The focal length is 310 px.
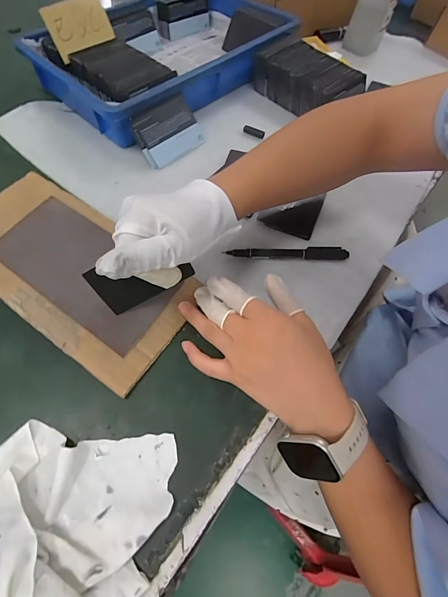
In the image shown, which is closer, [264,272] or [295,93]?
[264,272]

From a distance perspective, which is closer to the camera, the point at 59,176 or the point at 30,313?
the point at 30,313

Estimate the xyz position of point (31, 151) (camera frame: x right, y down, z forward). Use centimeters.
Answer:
(-24.5, -18.7, 37.6)

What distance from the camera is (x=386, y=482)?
25.3 cm

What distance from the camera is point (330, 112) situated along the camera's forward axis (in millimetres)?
287

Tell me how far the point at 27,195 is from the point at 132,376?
25.9 cm

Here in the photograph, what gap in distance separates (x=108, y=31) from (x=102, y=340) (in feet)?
1.519

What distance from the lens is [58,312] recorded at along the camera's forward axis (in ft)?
0.935

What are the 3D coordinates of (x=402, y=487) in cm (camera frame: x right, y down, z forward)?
(13.5, 14.5, 25.5)

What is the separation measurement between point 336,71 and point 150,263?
1.407ft

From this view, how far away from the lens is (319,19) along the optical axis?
1.806 ft

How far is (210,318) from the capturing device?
0.277m

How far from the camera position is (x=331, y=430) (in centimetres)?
23.9

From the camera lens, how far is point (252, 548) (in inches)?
33.39

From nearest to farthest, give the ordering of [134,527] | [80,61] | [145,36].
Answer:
[134,527] < [80,61] < [145,36]

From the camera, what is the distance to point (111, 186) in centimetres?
37.5

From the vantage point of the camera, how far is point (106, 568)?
20.3cm

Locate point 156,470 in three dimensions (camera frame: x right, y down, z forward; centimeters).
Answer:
(-5.3, 13.2, 24.2)

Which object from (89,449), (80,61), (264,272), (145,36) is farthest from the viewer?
(145,36)

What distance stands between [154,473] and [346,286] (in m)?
0.252

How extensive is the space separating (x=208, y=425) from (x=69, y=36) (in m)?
0.533

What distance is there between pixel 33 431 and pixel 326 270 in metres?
0.310

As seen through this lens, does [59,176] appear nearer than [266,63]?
Yes
